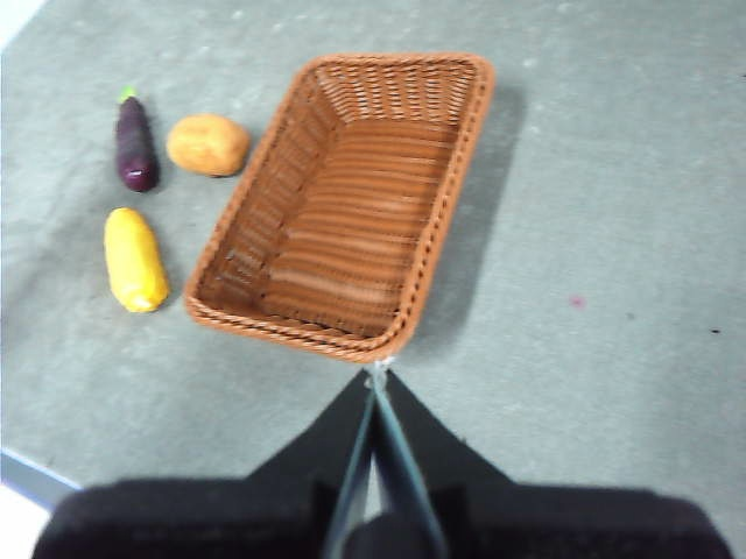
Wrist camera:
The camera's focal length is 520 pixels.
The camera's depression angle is 57°.
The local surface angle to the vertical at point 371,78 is 10°.
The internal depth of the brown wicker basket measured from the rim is 58 millimetres.
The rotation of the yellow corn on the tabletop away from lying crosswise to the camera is 66°.
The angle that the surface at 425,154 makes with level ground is 2°.
